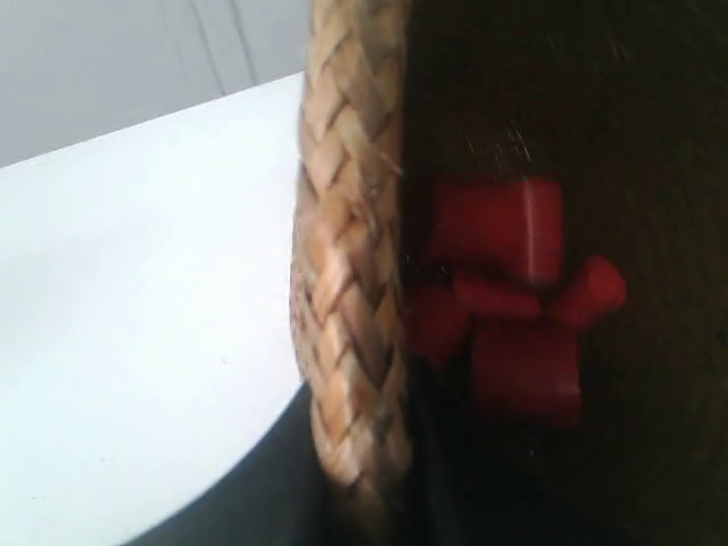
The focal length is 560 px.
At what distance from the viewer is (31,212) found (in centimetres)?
55.8

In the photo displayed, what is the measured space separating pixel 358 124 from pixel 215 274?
1.395 feet

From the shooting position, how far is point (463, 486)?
0.071 m

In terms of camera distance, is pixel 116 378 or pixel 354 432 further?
pixel 116 378

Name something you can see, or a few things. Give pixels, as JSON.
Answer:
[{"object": "red cylinders", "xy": [512, 296]}]

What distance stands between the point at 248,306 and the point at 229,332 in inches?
1.09

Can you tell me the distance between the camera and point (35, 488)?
1.153 feet

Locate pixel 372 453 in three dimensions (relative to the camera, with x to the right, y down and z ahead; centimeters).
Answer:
(0.1, 2.6, 7.2)

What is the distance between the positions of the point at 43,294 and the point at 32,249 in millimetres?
66

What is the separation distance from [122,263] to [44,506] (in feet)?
0.689

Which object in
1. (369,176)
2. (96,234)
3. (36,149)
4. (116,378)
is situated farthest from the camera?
(36,149)

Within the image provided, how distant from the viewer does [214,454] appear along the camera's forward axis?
36.0 cm

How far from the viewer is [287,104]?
67.4 centimetres

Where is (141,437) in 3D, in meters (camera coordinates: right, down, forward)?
(-0.145, 0.125, 0.372)

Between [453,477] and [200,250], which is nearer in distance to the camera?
[453,477]

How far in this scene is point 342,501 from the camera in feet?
0.239

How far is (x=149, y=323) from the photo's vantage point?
17.41 inches

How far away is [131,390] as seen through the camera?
39.9 centimetres
